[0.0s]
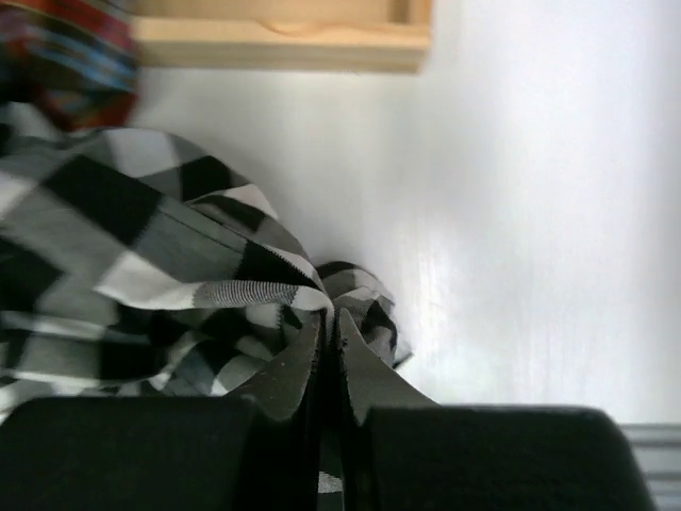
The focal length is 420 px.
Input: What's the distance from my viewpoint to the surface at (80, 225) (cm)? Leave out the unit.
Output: 15.1
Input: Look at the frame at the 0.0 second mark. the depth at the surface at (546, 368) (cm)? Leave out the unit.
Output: 36.9
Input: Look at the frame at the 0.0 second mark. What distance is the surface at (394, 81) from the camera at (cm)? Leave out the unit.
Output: 35.6
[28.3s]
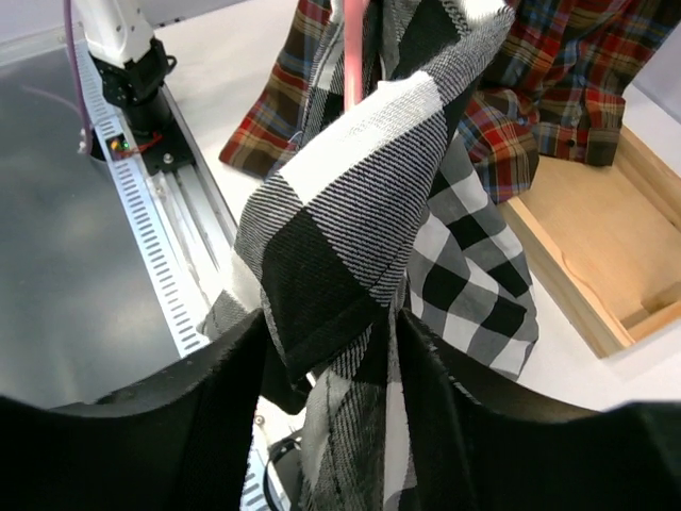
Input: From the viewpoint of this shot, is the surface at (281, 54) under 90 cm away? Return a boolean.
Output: True
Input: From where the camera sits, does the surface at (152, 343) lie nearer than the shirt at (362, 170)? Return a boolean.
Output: False
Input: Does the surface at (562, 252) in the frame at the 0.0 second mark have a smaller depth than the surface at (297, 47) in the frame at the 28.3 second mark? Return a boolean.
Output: True
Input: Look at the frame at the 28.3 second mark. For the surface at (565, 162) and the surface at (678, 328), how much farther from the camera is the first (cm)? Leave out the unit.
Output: 10.7
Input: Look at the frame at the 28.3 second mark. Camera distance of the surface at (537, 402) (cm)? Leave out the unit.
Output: 7.4
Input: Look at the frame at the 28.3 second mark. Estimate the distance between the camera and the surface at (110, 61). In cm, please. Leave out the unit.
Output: 50.7
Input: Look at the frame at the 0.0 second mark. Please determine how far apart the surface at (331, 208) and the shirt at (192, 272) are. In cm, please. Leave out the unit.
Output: 21.9
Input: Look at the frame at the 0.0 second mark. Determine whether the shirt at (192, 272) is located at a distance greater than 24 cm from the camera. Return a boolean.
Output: False
